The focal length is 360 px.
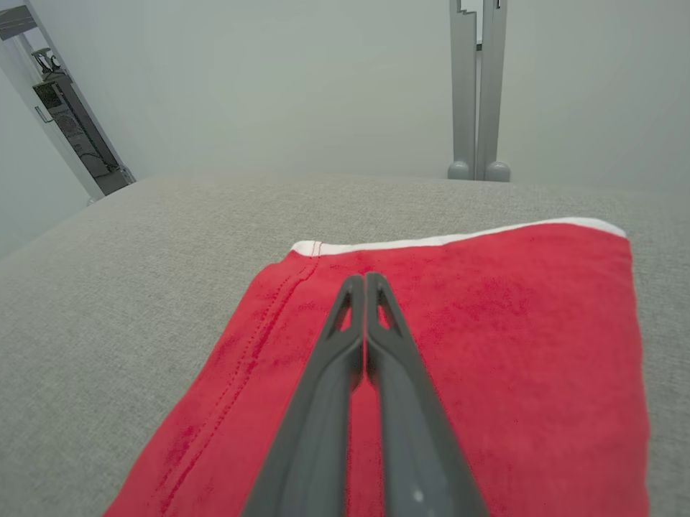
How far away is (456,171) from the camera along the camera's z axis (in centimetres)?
63.7

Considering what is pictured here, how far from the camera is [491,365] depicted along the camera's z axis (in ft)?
0.376

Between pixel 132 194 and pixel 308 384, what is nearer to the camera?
pixel 308 384

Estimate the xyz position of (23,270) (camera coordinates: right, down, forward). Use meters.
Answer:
(-0.332, 0.012, 0.364)

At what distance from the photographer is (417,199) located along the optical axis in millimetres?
313

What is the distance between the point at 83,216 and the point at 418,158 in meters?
0.533

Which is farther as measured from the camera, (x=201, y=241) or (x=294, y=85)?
(x=294, y=85)

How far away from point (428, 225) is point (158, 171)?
982 mm

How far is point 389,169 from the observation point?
27.41 inches

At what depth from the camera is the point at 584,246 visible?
12.7cm

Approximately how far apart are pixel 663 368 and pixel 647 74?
48.5 centimetres

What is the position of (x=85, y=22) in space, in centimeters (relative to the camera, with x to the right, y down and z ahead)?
(-59.4, -54.1, 79.5)

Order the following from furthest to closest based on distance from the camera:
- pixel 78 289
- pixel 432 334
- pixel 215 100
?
pixel 215 100, pixel 78 289, pixel 432 334

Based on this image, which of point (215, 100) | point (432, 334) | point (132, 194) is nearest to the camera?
point (432, 334)

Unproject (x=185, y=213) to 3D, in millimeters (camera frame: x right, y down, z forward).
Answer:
(-166, -47, 375)

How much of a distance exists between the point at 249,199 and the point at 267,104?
440mm

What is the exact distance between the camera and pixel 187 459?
116mm

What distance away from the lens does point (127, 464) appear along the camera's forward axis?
0.170 m

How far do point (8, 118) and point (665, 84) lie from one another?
3.667ft

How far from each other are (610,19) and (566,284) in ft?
1.662

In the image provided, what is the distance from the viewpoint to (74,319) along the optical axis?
269 millimetres

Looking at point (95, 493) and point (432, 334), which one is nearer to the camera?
point (432, 334)

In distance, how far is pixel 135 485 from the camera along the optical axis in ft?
0.369
